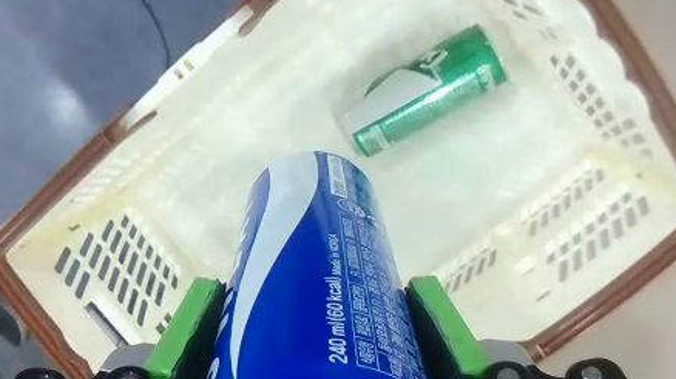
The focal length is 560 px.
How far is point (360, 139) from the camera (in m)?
0.42
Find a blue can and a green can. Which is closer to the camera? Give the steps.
Blue can: at (315, 341), depth ≈ 10.1 cm
Green can: at (429, 90), depth ≈ 40.4 cm
Depths: 10.1 < 40.4
Closer to the camera: blue can
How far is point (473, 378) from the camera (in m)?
0.10
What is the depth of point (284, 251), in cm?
13.3
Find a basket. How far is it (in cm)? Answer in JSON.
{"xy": [616, 63], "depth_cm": 24.4}
